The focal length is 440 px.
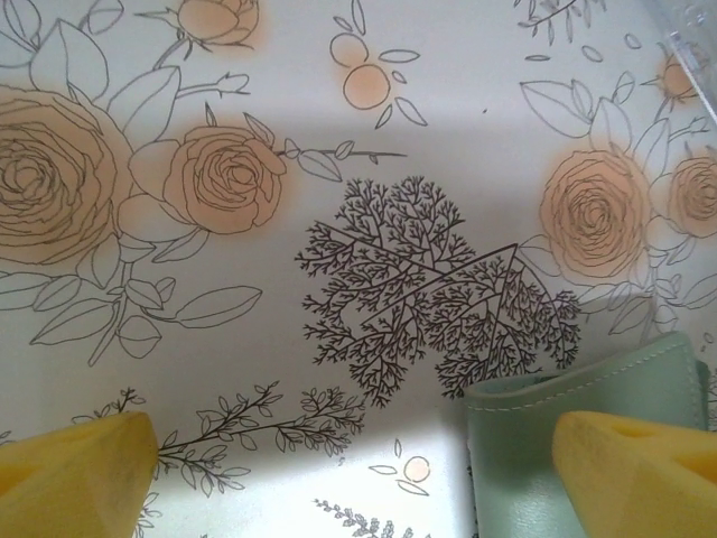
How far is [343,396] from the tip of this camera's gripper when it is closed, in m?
0.02

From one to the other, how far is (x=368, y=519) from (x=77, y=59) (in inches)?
5.18

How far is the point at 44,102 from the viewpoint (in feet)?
0.31

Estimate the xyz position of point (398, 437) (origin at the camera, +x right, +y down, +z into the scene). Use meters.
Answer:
(0.010, 0.045, 0.116)

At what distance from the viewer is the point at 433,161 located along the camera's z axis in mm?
117

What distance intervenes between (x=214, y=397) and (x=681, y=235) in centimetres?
14.8

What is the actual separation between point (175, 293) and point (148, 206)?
21mm

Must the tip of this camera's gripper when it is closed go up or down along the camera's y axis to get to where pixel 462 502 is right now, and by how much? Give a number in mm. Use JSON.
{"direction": "down", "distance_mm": 31}

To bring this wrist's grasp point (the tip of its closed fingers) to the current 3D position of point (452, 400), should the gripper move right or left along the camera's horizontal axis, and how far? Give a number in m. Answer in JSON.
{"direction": "right", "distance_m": 0.023}

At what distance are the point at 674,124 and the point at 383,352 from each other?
0.385 feet

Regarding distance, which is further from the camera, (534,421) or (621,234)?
(621,234)

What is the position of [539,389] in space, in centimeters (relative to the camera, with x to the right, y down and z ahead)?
(4.2, 2.9, 10.4)

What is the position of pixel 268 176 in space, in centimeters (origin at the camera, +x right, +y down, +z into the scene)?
(-2.3, -2.3, 10.7)

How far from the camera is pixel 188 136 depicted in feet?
0.34

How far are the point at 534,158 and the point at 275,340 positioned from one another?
0.09 m

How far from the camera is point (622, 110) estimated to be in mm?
132

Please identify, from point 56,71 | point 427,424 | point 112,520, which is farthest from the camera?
point 427,424

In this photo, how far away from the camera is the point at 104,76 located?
98 mm

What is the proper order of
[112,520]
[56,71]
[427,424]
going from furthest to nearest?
[427,424] > [56,71] > [112,520]

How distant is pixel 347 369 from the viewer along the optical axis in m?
0.11

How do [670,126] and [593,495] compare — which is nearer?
[593,495]

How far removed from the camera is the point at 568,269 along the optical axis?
0.421 feet

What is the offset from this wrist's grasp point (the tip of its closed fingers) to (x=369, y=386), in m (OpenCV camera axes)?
(0.000, -0.004, 0.020)

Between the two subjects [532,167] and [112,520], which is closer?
[112,520]

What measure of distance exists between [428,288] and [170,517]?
0.277ft

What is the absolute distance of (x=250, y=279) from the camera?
106mm

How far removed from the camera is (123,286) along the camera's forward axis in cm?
10.0
